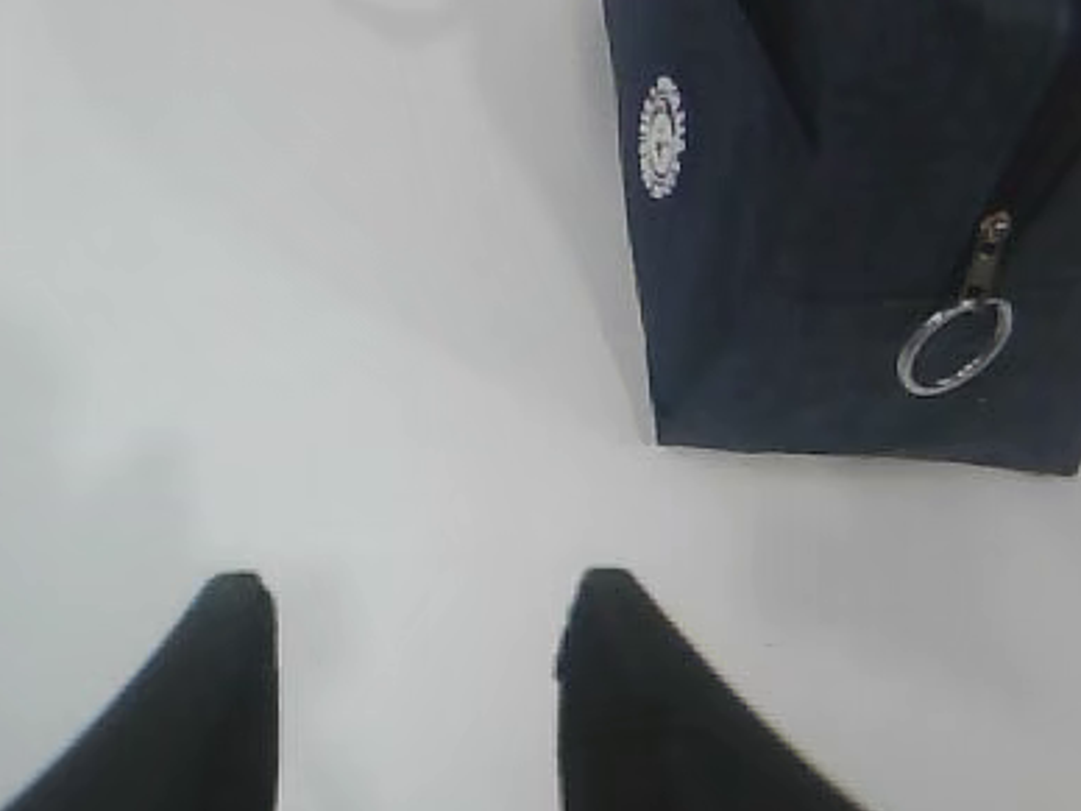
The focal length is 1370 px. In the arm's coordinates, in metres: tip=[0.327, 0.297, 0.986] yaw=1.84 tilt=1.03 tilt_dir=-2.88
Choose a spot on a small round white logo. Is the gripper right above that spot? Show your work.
Small round white logo: pixel (664, 135)
Going straight down, the gripper lands: below the image
Gap right in the image ≈ 0.075 m
Gap up in the image ≈ 0.234 m
Image right, in the arm's axes = (cos(yaw), sin(yaw)) = (cos(1.84), sin(1.84)) = (-0.266, 0.964)
Image up, in the arm's axes = (-sin(yaw), cos(yaw)) = (-0.964, -0.266)
Move = gap right × image right + gap up × image up = 0.075 × (-0.266, 0.964) + 0.234 × (-0.964, -0.266) = (-0.246, 0.010) m
Goal = tip + move = (0.327, 0.297) + (-0.246, 0.010) = (0.081, 0.307) m
Length of the move = √((-0.246)² + 0.010²) = 0.246 m
Lined up (within 0.02 m)? 0.246 ≥ 0.02, so no
